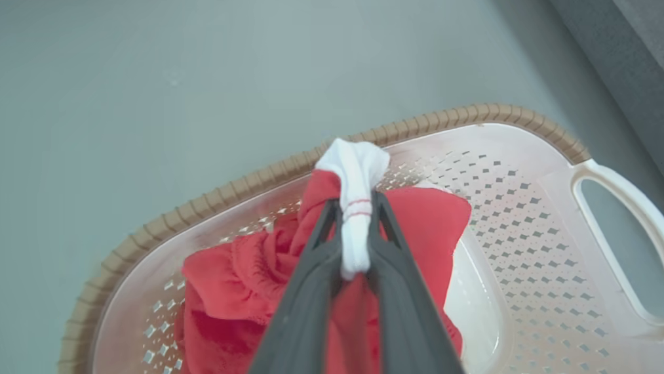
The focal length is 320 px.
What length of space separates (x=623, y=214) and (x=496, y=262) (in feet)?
0.73

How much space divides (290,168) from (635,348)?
0.755 ft

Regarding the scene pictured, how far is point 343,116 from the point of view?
34.2 cm

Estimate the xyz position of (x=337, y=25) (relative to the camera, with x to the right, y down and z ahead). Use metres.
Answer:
(0.007, -0.186, 0.367)

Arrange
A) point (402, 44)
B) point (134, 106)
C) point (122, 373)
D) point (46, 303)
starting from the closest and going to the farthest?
point (122, 373)
point (46, 303)
point (134, 106)
point (402, 44)

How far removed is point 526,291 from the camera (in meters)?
0.24

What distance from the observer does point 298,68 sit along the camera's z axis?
0.35 meters

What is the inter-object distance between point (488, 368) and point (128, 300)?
280 millimetres

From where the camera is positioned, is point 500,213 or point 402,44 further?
point 402,44

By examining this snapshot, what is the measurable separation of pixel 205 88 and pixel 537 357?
385mm

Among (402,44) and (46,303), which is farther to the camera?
(402,44)

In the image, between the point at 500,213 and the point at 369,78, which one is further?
the point at 369,78

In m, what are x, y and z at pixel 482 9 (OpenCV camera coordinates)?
(0.198, -0.233, 0.398)

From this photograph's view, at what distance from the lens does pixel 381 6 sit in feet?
1.25

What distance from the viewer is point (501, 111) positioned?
0.18m

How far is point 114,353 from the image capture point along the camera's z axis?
15.9 centimetres

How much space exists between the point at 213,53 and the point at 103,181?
0.17 meters

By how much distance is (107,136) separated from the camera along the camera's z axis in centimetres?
30.9

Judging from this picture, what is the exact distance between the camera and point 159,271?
0.17 metres

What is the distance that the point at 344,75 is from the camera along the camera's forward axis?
353 mm

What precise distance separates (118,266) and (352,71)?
0.963 ft

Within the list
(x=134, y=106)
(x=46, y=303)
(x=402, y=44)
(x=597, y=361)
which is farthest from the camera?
(x=402, y=44)

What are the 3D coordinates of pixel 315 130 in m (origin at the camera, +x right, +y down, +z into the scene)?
(-0.016, -0.059, 0.334)
